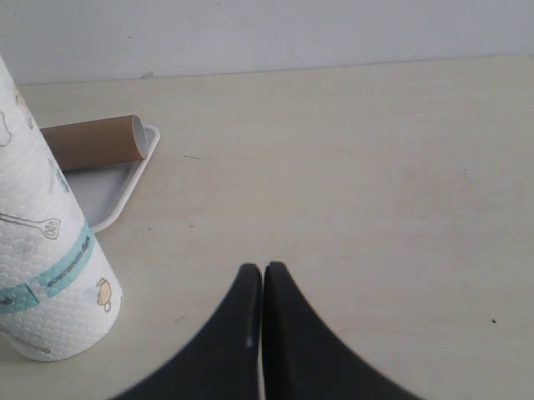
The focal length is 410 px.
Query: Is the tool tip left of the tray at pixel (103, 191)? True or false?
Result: false
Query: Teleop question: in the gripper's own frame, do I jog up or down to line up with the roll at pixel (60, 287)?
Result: down
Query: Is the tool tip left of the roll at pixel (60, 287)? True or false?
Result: false
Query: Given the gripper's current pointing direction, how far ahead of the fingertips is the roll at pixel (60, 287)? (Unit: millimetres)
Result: ~116 millimetres
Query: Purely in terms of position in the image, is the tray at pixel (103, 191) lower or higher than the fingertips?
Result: higher
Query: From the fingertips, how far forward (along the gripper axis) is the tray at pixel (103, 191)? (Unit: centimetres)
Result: ~29.8 centimetres
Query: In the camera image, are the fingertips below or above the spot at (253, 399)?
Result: above
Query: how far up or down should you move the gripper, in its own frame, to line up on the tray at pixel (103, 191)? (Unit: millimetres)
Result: down: 86 millimetres
